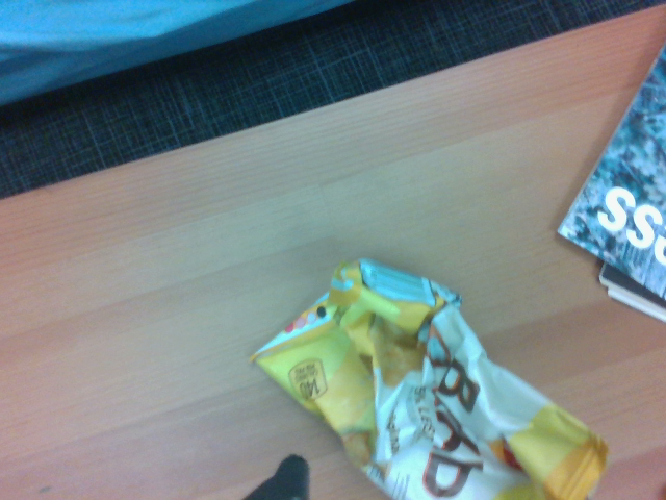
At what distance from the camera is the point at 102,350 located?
1.084 feet

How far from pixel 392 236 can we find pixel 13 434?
222mm

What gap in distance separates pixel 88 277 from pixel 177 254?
1.87 inches

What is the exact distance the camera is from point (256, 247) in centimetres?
34.0

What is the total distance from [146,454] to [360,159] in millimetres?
192

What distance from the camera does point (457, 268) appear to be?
1.129 ft

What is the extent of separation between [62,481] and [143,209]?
0.473 feet

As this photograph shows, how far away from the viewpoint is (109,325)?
332mm

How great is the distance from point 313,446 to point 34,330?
0.158 metres

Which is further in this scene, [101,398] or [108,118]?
[108,118]

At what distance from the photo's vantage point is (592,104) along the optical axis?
363 mm

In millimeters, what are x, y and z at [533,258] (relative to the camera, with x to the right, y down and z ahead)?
(109, 8, 347)

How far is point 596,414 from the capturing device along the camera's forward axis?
33.6 centimetres

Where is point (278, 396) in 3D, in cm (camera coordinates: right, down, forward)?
(-2.9, 7.9, 33.0)

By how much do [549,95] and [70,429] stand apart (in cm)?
31.7

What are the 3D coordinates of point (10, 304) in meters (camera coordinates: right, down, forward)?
(-0.170, 0.032, 0.335)

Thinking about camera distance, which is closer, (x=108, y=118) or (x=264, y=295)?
(x=264, y=295)

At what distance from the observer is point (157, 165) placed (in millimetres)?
346

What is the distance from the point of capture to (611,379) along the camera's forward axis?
339 mm

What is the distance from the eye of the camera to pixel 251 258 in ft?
1.112
